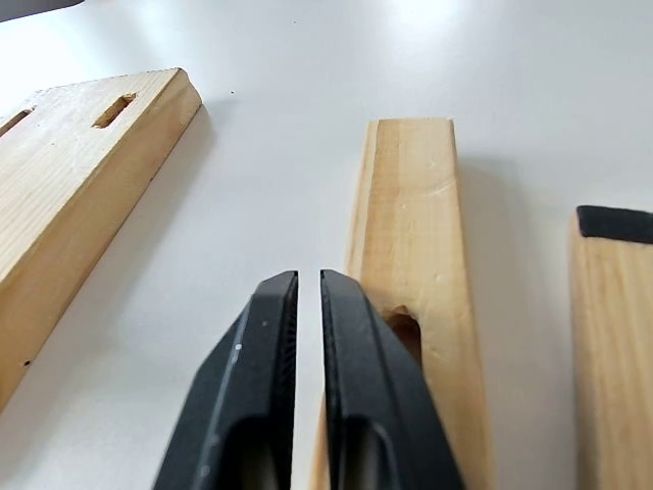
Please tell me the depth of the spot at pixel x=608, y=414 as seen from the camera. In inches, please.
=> 2.8
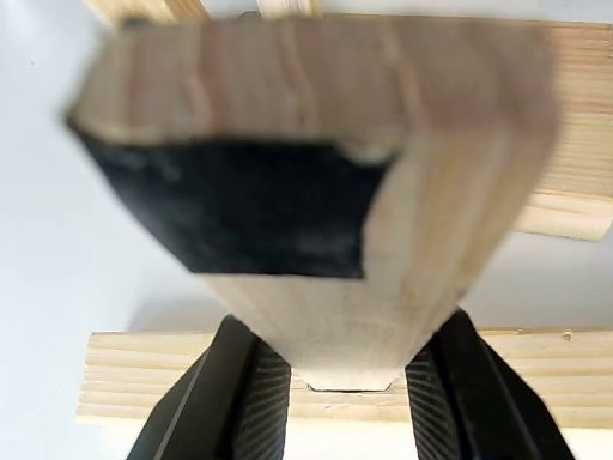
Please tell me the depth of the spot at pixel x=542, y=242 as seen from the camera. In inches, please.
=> 6.2
